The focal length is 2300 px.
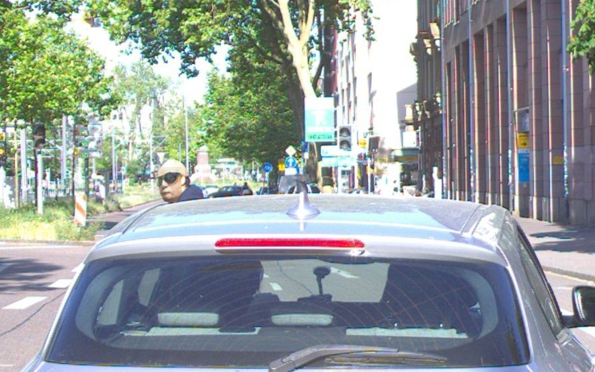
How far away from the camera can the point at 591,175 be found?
217ft

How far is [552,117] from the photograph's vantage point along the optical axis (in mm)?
75566

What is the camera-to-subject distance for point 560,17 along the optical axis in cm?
7527

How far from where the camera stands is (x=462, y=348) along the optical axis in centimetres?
627

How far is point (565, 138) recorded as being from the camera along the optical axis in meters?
75.4
